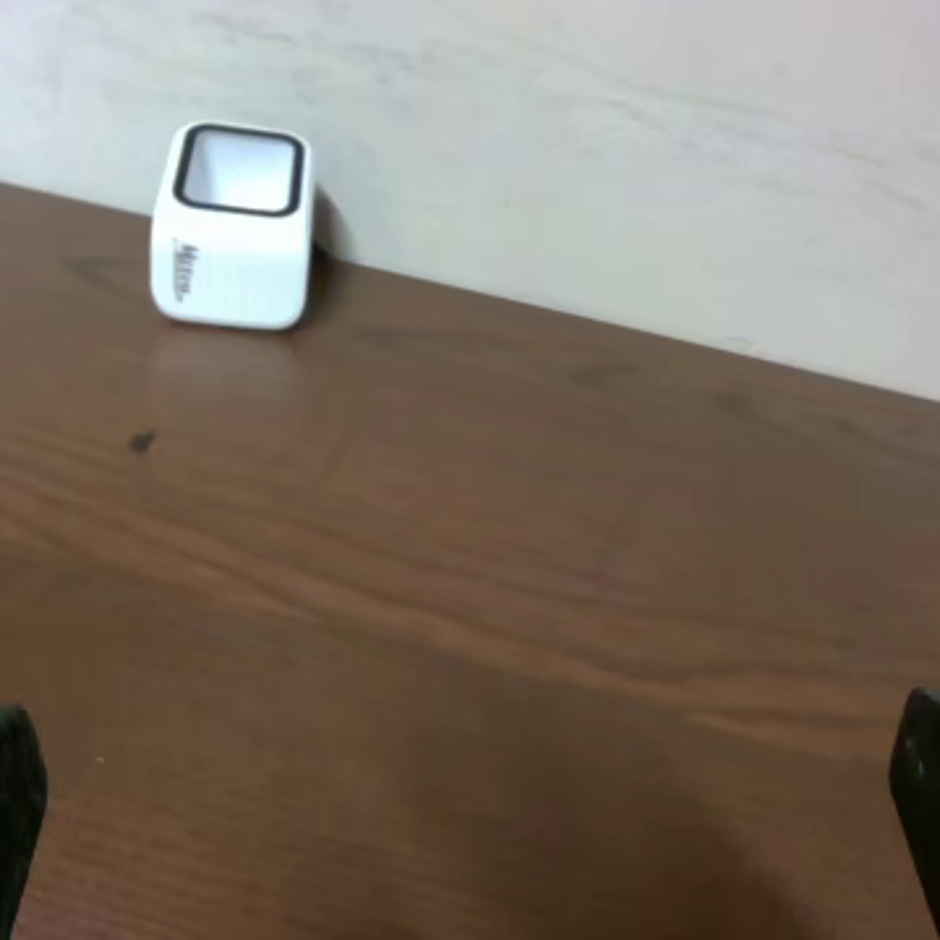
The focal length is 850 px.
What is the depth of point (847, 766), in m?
0.30
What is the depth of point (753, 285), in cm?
55.5
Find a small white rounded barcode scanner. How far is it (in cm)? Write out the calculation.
Position in the image: (236, 191)
Endpoints: (155, 217), (308, 234)
Span in pixels = sqrt((308 - 155)**2 + (234 - 217)**2) = 154 px
Physical span ~ 8.3 cm
Distance = focal length * physical span / span in pixels = 850 * 8.3 / 154 = 45.8 cm
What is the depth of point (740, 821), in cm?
27.4
